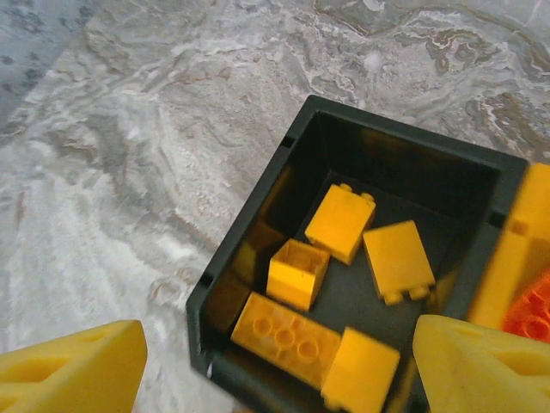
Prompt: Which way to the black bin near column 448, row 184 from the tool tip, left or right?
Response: Relative to the gripper, the black bin near column 448, row 184 is on the right.

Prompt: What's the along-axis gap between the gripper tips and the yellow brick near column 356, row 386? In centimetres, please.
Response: For the fingertips to be even with the yellow brick near column 356, row 386, the arm must advance 5 cm.

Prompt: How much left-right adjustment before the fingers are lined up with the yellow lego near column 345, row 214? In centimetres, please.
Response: I need to move sideways to line up with the yellow lego near column 345, row 214, and the move is 4 cm to the right.

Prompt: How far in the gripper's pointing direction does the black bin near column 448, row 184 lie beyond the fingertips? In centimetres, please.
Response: In the pointing direction, the distance still to close between the jaws and the black bin near column 448, row 184 is 11 cm.

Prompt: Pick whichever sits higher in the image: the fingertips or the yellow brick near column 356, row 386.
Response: The fingertips are higher in the image.

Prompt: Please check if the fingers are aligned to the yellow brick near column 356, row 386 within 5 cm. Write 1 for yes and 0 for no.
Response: 0

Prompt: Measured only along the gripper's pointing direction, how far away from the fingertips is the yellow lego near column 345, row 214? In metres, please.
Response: To be level with the yellow lego near column 345, row 214, the gripper must still advance 0.12 m.

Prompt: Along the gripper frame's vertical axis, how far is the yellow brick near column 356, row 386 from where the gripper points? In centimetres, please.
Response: The TCP, moving up or down in the gripper's frame to center on the yellow brick near column 356, row 386, needs to go 9 cm down.

